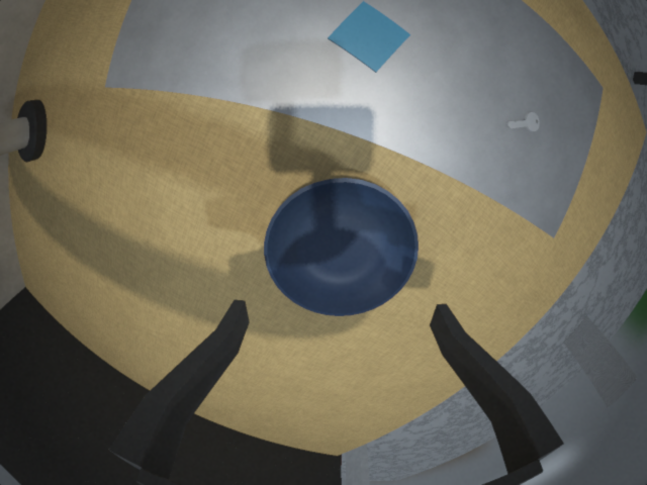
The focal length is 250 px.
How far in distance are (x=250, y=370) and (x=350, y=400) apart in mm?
164

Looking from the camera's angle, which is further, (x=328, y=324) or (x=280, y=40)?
(x=328, y=324)

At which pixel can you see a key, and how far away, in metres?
(527,122), 0.159 metres

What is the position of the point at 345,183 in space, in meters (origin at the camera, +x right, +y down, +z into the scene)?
(0.016, -0.042, 0.176)

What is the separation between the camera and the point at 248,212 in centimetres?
21.2

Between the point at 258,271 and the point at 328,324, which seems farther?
the point at 328,324

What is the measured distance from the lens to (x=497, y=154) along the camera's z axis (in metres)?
0.18

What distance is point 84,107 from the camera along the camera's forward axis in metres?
0.16

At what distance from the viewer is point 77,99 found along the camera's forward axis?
15.2cm

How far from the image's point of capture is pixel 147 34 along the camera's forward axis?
133 mm

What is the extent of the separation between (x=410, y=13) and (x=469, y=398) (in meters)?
2.66

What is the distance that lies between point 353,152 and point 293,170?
1.96 inches

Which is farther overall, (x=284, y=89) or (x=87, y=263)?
(x=87, y=263)

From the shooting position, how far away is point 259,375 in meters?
0.32

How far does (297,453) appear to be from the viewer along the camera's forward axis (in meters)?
0.45

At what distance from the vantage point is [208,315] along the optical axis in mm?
268

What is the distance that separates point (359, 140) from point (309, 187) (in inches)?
2.19

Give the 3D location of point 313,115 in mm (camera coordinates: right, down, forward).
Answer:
(-7, -97, 175)

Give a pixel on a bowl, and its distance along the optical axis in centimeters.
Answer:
(341,247), 22.0 centimeters

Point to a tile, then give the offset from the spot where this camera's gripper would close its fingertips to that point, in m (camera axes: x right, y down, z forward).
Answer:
(369,36), offset (0.024, -0.195, 0.011)
